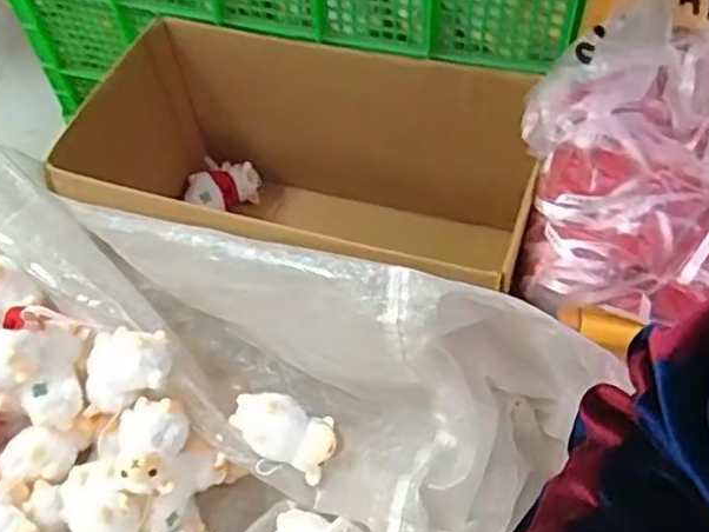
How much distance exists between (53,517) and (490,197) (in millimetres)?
679

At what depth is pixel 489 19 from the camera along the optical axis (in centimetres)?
83.7

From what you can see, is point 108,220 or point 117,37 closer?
point 108,220

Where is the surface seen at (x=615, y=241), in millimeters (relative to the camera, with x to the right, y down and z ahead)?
(244, -22, 690)

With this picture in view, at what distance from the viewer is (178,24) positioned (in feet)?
3.123

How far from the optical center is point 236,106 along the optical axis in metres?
1.040

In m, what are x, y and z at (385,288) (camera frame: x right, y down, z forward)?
(0.029, 0.021, 0.672)

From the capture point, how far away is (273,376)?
0.862 m

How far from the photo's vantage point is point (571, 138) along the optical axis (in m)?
0.729

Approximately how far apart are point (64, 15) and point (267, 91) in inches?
12.37

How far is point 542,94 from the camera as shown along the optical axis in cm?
73.9

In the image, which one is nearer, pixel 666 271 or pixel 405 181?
pixel 666 271

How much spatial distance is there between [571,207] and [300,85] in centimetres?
42.4

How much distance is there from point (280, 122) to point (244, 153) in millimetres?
98

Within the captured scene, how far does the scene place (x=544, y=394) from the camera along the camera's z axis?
2.413 feet

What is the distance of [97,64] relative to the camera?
109.5cm

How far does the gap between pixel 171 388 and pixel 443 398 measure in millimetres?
304

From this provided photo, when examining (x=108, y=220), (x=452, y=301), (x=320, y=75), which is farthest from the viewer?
(x=320, y=75)

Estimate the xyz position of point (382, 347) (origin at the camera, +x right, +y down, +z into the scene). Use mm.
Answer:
(26, 78, 698)

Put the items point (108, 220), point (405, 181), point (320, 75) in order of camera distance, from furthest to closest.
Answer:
point (405, 181)
point (320, 75)
point (108, 220)

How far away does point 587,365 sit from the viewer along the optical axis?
0.658m

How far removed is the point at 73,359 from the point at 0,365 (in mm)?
89
